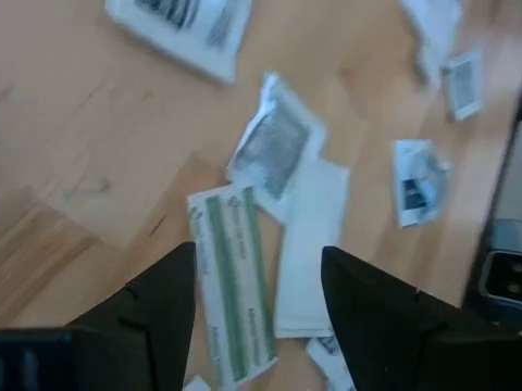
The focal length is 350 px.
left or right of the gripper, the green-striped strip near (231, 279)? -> Left
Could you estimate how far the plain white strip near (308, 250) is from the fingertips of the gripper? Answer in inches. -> 3.0 in
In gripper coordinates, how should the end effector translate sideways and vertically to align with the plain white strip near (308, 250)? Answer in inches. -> Right: 1.1 in, down: 1.2 in
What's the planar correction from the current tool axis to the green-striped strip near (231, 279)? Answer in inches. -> Left: 0.4 in, down: 1.1 in
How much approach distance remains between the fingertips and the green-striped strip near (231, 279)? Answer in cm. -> 3.4 cm
